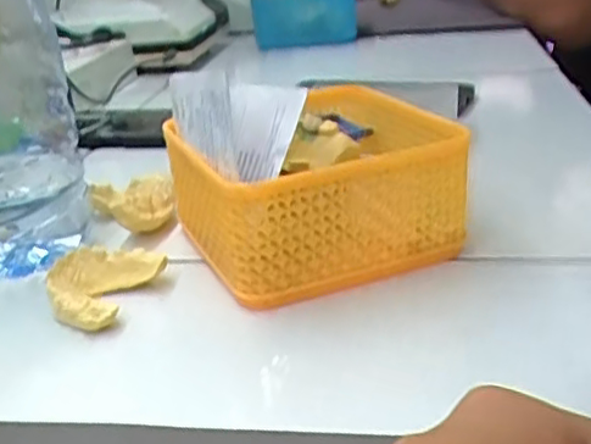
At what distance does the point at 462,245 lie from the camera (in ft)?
1.26

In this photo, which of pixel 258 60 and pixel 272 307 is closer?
pixel 272 307

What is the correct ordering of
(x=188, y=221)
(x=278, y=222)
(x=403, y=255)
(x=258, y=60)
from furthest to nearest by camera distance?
1. (x=258, y=60)
2. (x=188, y=221)
3. (x=403, y=255)
4. (x=278, y=222)

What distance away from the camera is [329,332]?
34.8cm

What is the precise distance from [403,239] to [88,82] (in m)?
0.47

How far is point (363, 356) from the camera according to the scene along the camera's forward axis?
351 millimetres

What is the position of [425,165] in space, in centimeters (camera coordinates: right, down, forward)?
(6.2, -2.7, 35.4)

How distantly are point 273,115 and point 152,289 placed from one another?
10.9 cm

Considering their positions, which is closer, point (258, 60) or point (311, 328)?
point (311, 328)

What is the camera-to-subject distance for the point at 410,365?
0.35 m

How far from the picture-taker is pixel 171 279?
1.259 ft

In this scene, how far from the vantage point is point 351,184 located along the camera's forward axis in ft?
1.14

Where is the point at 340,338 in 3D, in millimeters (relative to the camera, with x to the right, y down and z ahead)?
(21, 55, 349)

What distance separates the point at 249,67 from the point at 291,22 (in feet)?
0.42

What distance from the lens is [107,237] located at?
448 millimetres

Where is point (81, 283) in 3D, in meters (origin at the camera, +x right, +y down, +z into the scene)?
(-0.109, 0.031, 0.373)

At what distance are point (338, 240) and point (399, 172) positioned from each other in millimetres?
43

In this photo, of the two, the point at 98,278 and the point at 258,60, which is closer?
the point at 98,278

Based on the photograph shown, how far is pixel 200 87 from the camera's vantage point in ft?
1.15

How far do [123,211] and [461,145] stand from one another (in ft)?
0.61

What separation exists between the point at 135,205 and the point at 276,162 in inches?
4.36

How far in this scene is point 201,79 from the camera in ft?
1.14

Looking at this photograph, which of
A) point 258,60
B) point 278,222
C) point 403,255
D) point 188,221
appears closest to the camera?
point 278,222
